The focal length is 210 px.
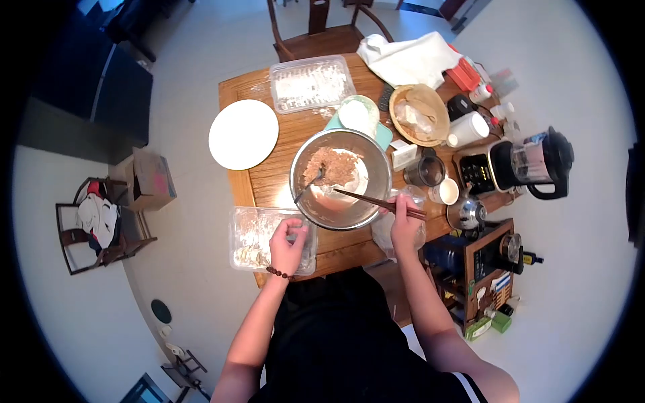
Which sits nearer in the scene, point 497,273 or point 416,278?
point 416,278

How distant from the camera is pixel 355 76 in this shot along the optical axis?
69.6cm

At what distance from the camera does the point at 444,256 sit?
1.22m

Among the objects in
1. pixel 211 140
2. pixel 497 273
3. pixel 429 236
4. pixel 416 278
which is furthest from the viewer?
pixel 497 273

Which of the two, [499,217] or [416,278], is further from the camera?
[499,217]

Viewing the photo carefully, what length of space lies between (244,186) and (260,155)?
116 mm

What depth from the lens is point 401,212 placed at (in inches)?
16.08

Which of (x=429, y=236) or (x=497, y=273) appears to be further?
(x=497, y=273)

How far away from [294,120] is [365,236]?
464mm

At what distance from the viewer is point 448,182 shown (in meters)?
0.62

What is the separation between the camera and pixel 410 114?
0.64 meters

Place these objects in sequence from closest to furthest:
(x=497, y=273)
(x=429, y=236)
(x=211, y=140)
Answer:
(x=211, y=140)
(x=429, y=236)
(x=497, y=273)

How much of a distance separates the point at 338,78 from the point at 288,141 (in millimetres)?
305

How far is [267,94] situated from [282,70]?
0.11 m

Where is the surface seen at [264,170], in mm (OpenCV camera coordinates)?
(-204, -86, 644)

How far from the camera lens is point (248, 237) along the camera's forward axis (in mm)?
633

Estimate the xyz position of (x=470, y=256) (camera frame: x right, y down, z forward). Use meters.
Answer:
(0.719, 0.302, 0.826)

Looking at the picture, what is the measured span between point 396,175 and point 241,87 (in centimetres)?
64.2

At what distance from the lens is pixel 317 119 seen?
2.167ft

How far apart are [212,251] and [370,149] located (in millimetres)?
1418

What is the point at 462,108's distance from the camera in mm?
608

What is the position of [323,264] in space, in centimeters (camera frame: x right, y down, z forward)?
(-1.3, 21.8, 64.6)

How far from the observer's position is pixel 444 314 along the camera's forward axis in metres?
0.34
